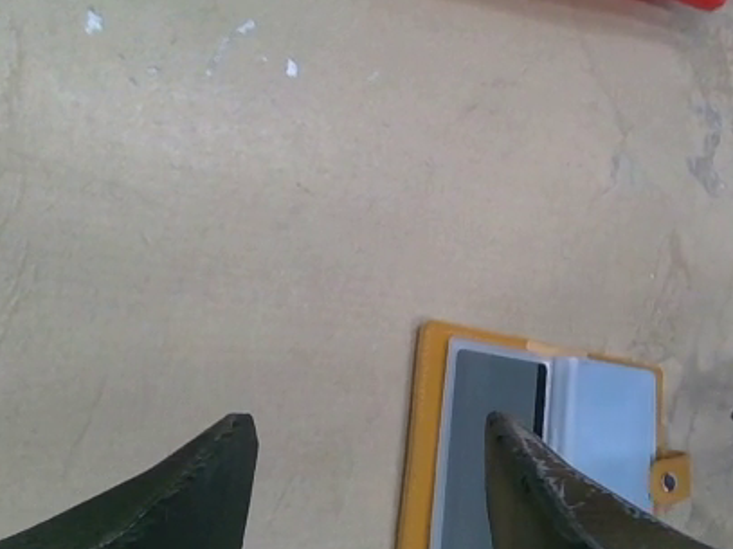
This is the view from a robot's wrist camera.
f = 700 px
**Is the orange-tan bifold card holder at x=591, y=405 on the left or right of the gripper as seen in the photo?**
right

